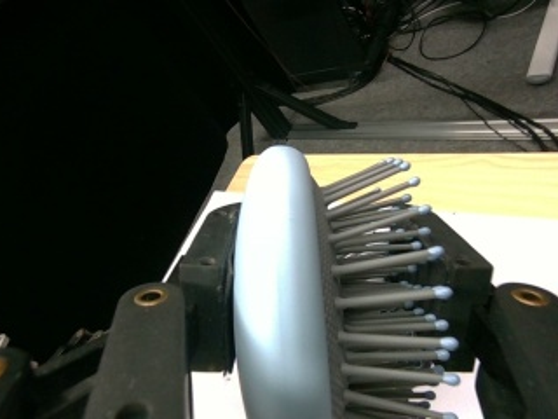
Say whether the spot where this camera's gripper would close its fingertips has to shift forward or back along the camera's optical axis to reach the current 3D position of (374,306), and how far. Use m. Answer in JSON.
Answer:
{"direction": "back", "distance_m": 0.036}

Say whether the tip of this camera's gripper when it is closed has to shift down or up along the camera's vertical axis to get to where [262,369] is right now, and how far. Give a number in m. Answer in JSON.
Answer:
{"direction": "down", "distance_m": 0.020}

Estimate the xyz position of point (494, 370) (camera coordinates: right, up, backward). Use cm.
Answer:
(3.8, -2.9, -6.6)

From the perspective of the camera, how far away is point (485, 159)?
447 mm

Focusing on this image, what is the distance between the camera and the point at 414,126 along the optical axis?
137.8cm

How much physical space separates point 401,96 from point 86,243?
4.200ft

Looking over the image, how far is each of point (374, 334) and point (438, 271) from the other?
1.8cm

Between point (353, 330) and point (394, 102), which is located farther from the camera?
point (394, 102)

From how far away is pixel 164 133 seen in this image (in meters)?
1.420

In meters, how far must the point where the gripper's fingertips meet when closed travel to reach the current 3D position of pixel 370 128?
1.474

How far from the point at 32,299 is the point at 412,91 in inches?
58.70

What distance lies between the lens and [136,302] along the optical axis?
0.065m

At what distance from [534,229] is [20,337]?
4.009 ft

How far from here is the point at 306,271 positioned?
0.218ft

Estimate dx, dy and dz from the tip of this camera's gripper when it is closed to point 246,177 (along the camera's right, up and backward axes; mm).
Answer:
(-68, 64, -565)

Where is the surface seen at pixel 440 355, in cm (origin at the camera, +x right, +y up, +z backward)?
(3.0, -2.7, -6.9)

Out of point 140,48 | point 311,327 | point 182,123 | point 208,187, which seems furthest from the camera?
point 208,187

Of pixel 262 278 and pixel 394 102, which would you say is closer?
pixel 262 278

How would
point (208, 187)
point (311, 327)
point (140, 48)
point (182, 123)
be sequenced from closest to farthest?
point (311, 327) < point (140, 48) < point (182, 123) < point (208, 187)

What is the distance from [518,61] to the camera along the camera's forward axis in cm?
130.5

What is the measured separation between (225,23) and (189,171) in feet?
1.911

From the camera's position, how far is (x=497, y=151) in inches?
45.21

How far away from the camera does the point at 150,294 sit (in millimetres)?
68

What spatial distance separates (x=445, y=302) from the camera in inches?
2.85

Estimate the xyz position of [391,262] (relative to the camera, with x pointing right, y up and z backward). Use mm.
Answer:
(23, -11, -78)

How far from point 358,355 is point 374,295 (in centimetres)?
1.2

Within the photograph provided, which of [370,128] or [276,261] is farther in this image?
[370,128]
